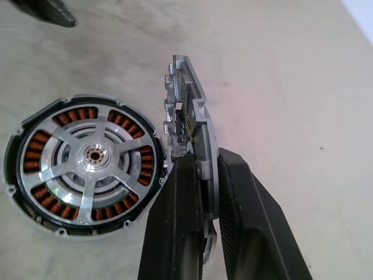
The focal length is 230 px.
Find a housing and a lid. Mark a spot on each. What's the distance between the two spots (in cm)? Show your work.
Housing: at (88, 171), depth ≈ 15.0 cm
Lid: at (189, 125), depth ≈ 9.8 cm
Gap across the image ≈ 7.1 cm
Depth gap = 15.0 − 9.8 = 5.2 cm
Straight-line distance = √(gap across the image² + depth gap²) = √(7.1² + 5.2²) = 8.8 cm
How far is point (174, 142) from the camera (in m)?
0.14
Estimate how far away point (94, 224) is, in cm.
14.3
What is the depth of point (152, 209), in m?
0.07
